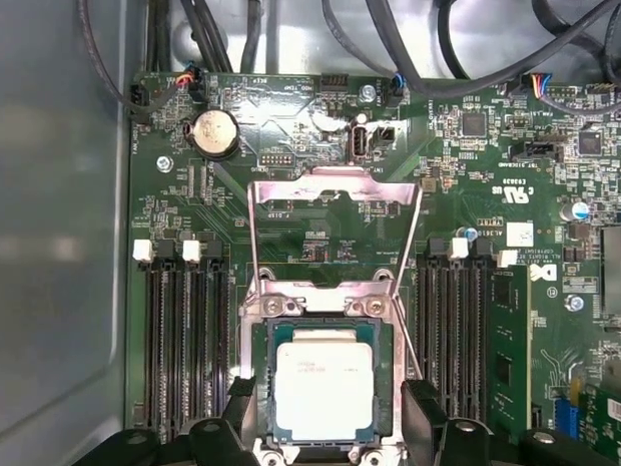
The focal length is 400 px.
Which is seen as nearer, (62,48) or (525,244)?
(62,48)

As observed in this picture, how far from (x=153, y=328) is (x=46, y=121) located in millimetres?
96

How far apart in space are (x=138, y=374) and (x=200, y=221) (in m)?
0.075

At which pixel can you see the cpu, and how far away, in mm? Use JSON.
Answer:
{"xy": [325, 389], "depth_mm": 176}

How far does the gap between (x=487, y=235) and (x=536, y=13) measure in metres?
0.107

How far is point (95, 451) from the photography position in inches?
3.57

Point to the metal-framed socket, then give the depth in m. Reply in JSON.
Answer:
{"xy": [255, 345], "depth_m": 0.182}

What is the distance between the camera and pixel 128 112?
18.1 centimetres

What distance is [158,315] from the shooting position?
17.9cm

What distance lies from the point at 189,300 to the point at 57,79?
0.327 feet

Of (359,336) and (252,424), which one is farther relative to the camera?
(359,336)

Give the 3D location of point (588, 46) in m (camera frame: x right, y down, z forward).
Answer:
(0.136, -0.091, 0.194)

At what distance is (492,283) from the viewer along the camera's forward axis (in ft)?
0.593

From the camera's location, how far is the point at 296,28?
0.205 metres

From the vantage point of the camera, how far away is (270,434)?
178 millimetres

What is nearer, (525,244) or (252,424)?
(252,424)

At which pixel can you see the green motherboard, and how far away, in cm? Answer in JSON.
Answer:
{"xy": [471, 195], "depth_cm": 19.1}

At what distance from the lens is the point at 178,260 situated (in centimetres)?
17.5

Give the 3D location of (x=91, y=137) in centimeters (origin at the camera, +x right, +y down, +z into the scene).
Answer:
(-8.6, -3.8, 15.5)

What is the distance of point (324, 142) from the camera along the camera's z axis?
18.9cm
